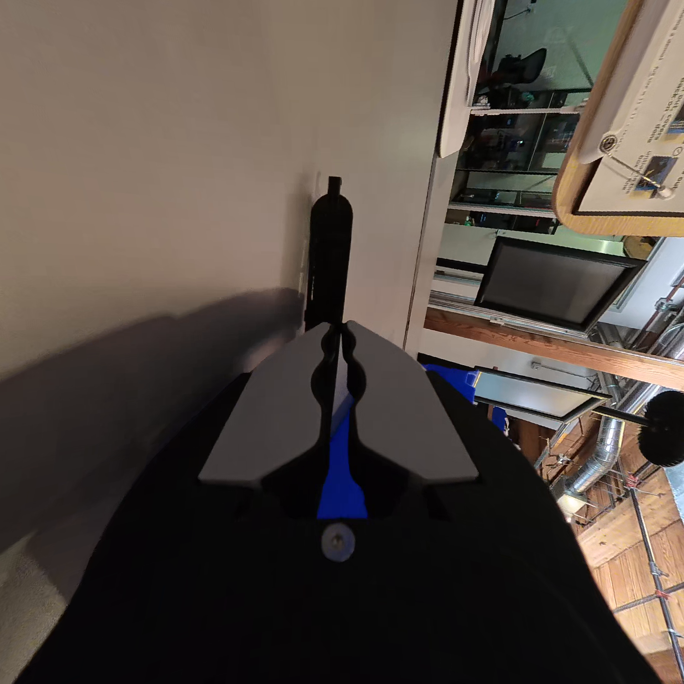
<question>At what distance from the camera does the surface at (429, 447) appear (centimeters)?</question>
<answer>7 centimetres</answer>
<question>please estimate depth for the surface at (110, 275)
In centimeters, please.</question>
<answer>6 centimetres</answer>
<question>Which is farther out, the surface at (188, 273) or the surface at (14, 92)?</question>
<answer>the surface at (188, 273)</answer>
